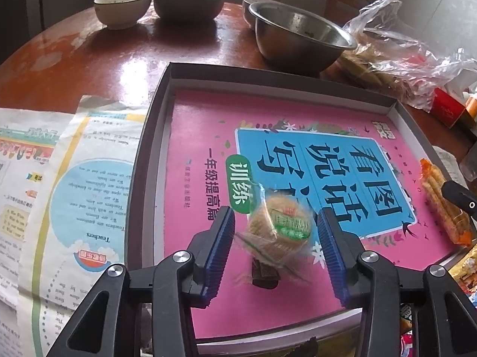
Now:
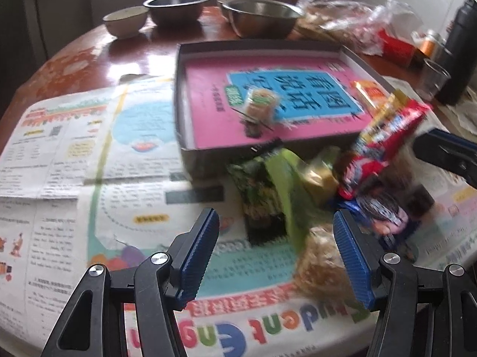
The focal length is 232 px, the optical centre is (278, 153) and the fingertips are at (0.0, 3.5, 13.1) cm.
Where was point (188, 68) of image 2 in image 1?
[178, 105]
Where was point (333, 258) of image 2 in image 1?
out of view
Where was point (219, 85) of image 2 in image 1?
[219, 153]
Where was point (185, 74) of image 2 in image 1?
[172, 115]
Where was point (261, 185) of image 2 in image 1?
out of view
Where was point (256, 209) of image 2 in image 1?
out of view
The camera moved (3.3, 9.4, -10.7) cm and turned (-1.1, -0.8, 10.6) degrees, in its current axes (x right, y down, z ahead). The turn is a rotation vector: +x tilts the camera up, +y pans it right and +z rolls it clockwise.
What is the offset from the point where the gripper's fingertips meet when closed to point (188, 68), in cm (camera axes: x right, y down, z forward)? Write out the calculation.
In image 1: (178, 105)
Lens distortion: too large to triangulate
Depth: about 30.1 cm
Right of the camera: about -12.8 cm
Down from the camera: about -12.2 cm
Offset = (right, down, depth) - fingertips = (-12.8, -12.2, 30.1) - (0.0, 3.5, 13.1) = (-12.8, -15.7, 17.0) cm
Between the fingers? no
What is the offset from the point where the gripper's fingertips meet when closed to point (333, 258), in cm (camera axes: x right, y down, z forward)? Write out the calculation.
In image 1: out of view, so can't triangulate
Depth: about 14.6 cm
Right of the camera: about 3.8 cm
Down from the camera: about 7.3 cm
Offset = (right, down, depth) - fingertips = (3.8, 7.3, 14.6) - (0.0, 3.5, 13.1) = (3.8, 3.8, 1.5) cm
Between the fingers? no
